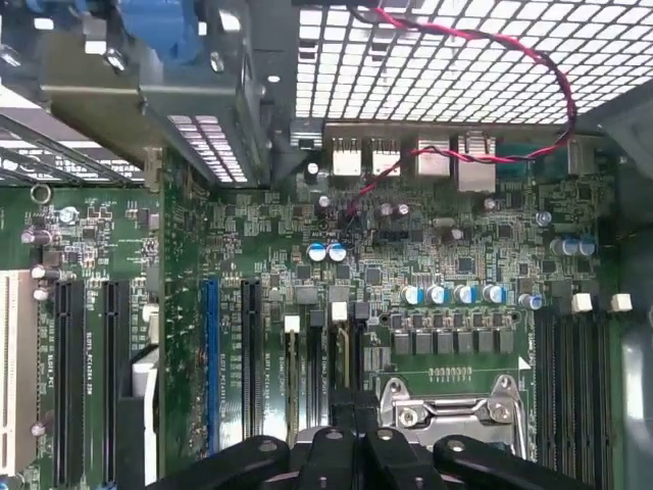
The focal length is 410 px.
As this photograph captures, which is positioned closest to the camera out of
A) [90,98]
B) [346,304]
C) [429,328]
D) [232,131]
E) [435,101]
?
[90,98]

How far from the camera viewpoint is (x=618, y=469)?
202 mm

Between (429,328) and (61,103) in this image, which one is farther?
(429,328)

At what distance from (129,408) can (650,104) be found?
0.20 meters

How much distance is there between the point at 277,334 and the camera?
0.19 meters

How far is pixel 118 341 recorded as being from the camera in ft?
0.59

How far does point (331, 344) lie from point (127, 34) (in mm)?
149

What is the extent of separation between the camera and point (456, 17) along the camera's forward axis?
0.09 meters

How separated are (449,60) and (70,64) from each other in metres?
0.09

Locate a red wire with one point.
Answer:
(523,47)

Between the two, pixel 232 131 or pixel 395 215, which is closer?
pixel 232 131

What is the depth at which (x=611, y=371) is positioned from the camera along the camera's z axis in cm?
20.4

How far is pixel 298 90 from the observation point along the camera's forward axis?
0.13 metres

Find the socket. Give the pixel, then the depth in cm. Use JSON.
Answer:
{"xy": [454, 407], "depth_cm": 19.3}

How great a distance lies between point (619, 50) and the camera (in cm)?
10.7

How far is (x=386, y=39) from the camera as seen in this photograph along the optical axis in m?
0.10

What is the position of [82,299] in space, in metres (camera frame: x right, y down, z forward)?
(-0.111, 0.022, 0.183)

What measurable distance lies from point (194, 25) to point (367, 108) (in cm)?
8.5

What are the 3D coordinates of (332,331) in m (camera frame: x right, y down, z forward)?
(0.003, 0.038, 0.192)
